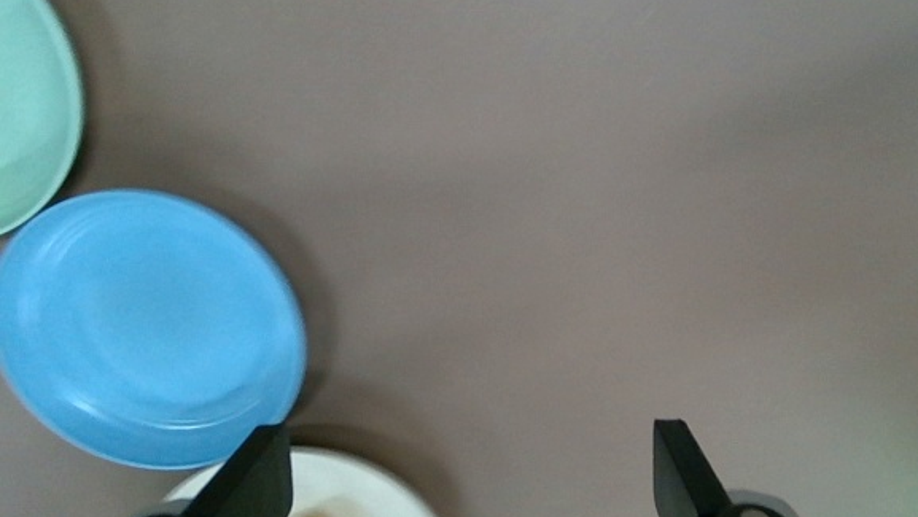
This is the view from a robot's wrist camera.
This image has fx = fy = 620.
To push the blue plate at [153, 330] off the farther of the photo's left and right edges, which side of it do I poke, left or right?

left

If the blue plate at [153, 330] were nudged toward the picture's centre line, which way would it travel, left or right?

right

